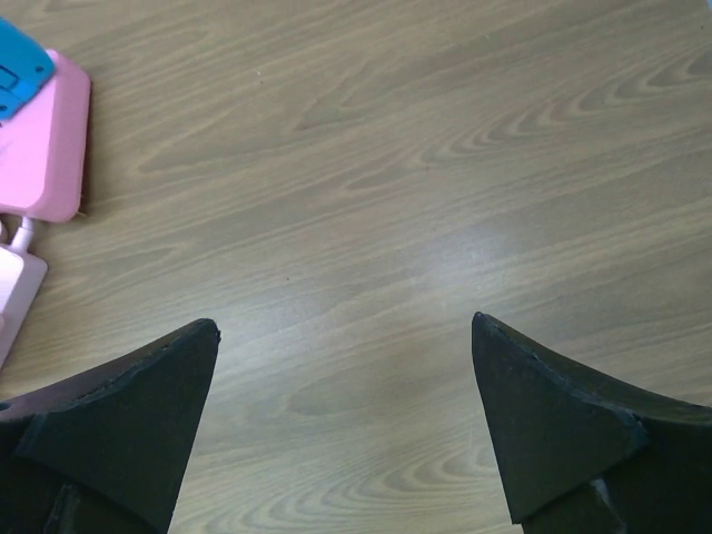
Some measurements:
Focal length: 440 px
The depth of the point at (107, 72) is 363 millimetres.
The 3D distance between the point at (107, 72) and the point at (27, 59) comes to 61 millimetres.
The camera's distance to the point at (367, 18) comes out to 340 millimetres.
The camera sees the point at (73, 308) at a depth of 345 millimetres.
Taking depth into account, the point at (601, 126) and the point at (73, 308) are 421 millimetres apart.
The point at (27, 59) appears at a camera distance of 310 millimetres.
The range from the camera to the point at (601, 126) is 310 millimetres.
